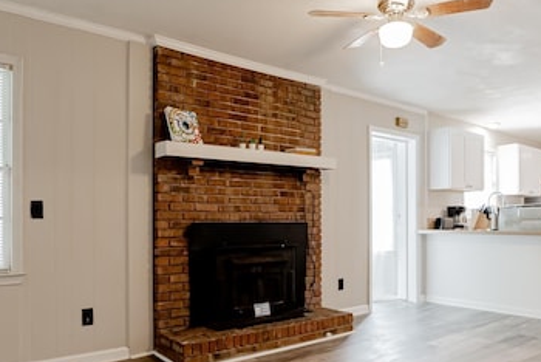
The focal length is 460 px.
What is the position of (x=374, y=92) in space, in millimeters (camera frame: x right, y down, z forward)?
(1154, -960, 5151)

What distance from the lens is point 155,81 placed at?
3760 mm

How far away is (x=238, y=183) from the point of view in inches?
163

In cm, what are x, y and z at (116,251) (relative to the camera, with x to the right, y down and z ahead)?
(-116, 54, 354)

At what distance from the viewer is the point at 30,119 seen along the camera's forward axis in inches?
128

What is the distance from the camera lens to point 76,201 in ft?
11.1

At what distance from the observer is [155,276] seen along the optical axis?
3633 mm

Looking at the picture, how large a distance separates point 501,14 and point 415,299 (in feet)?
11.9

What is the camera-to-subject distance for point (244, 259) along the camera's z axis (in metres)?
3.86

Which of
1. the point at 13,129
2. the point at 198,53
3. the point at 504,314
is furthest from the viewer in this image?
the point at 504,314

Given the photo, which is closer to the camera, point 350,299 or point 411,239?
point 350,299

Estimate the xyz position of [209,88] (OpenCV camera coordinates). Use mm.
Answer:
(-508, -760, 4017)

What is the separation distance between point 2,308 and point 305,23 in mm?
2820

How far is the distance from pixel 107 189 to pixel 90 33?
44.7 inches

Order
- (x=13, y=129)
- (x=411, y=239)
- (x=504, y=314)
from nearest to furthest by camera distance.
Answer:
1. (x=13, y=129)
2. (x=504, y=314)
3. (x=411, y=239)

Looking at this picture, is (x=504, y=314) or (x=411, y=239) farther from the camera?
(x=411, y=239)

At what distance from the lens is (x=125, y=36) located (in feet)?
12.0

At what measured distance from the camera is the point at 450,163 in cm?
579

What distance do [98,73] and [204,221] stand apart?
137 cm

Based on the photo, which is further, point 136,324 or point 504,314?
point 504,314

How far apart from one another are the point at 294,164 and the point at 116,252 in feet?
5.57

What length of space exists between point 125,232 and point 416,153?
3.79m

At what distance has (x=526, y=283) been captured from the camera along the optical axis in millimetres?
4802
